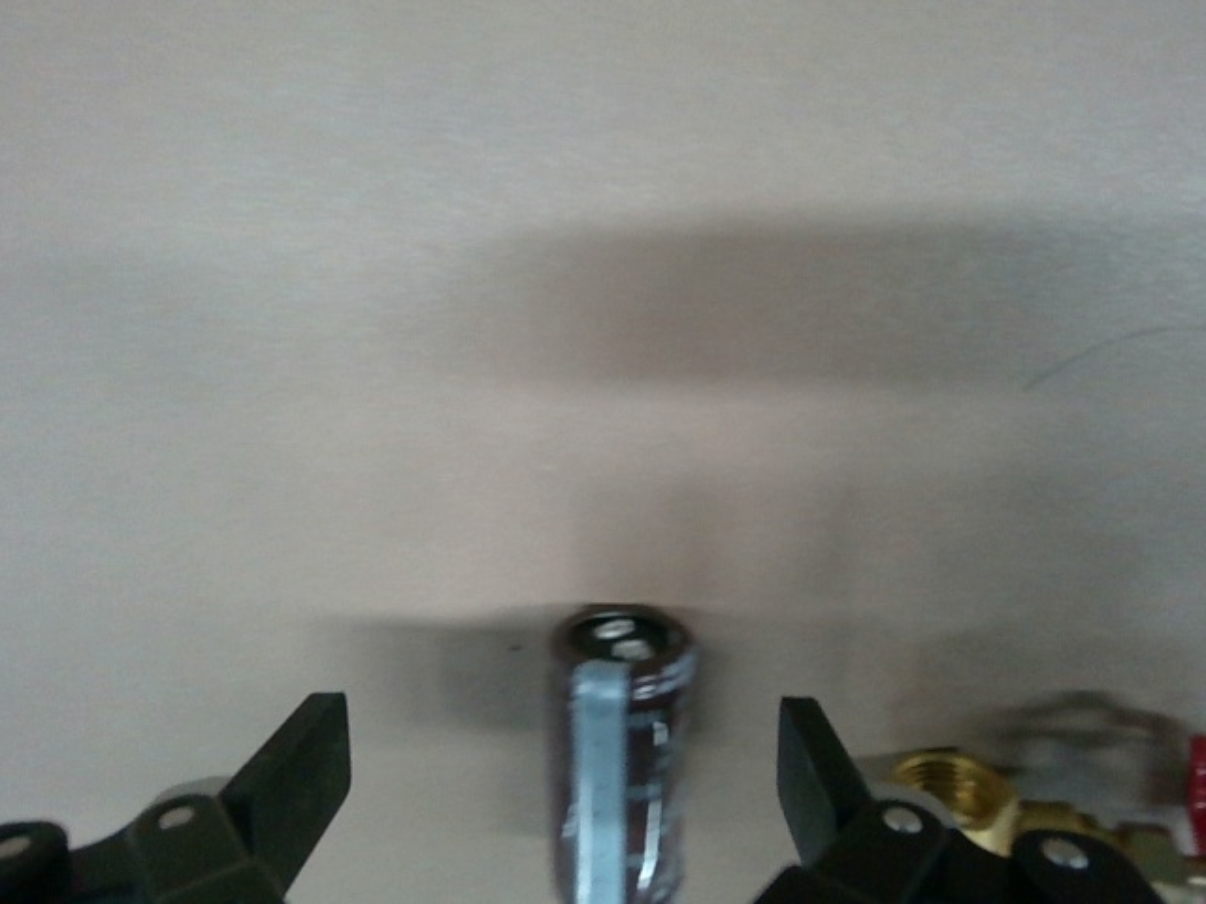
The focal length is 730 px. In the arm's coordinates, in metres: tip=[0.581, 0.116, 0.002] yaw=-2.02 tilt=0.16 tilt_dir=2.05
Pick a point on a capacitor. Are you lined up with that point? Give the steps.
Capacitor: pixel (626, 658)
Going straight down, the gripper lands at: (563, 736)
Offset right in the picture ≈ 0.016 m
Offset up in the picture ≈ 0.029 m
Picture right, in the arm's axes = (cos(yaw), sin(yaw)) = (cos(-2.02), sin(-2.02)) = (-0.434, -0.901)
Picture up, in the arm's axes = (-sin(yaw), cos(yaw)) = (0.901, -0.434)
Move = offset right · picture right + offset up · picture up = 0.016 · (-0.434, -0.901) + 0.029 · (0.901, -0.434) = (0.019, -0.027) m
Target = tip + move = (0.581, 0.116) + (0.019, -0.027) = (0.600, 0.089) m
Distance to move = √(0.019² + (-0.027)²) = 0.033 m
Lined up (within 0.02 m)? 0.033 ≥ 0.02, so no
